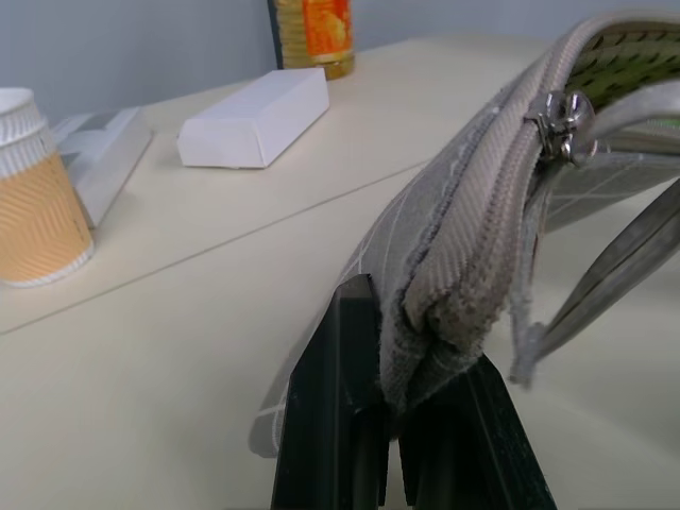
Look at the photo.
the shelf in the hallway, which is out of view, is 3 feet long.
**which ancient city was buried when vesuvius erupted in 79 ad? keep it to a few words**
pompeii, in roman italy

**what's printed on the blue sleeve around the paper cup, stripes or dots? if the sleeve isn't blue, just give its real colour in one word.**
orange

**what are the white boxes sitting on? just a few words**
on the pale tabletop

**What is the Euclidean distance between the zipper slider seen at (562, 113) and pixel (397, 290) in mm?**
Approximately 37 millimeters

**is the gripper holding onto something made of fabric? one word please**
yes

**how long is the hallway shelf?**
the hallway shelf is 3 feet long.

